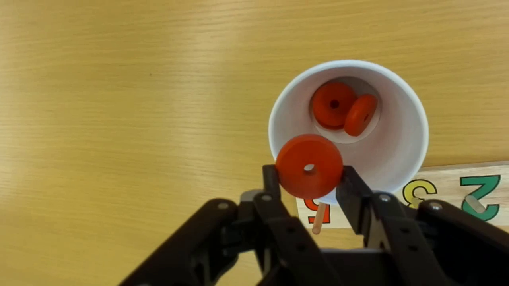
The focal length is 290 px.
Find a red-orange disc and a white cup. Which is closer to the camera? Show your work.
Red-orange disc: pixel (363, 109), depth ≈ 23.0 cm
White cup: pixel (384, 153), depth ≈ 20.6 cm
Comparison: 20.6 < 23.0
Closer to the camera: white cup
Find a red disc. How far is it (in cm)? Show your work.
Pixel: (308, 160)
Endpoints: (301, 135), (317, 197)
Span in the image = √((317 − 301)² + (197 − 135)²) = 64 px
True span ≈ 3.7 cm
Depth = focal length × true span ÷ span in the image = 290 × 3.7 ÷ 64 = 16.8 cm
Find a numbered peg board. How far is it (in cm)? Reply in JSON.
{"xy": [471, 185], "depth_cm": 24.6}
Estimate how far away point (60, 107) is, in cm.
37.8
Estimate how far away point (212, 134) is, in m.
0.32
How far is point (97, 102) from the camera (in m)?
0.36
